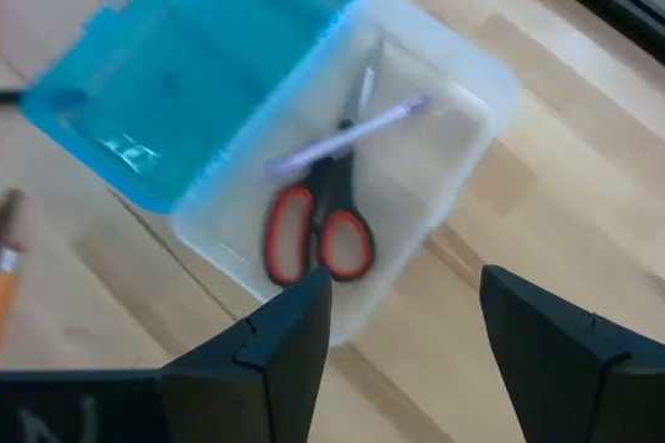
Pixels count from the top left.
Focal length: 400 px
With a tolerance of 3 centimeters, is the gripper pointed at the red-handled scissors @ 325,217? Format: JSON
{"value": false}
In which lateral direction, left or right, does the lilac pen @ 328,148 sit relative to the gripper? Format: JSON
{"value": "left"}
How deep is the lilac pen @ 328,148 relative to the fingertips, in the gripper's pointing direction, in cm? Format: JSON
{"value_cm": 17.4}
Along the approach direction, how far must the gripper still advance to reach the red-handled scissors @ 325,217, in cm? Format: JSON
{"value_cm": 15.4}
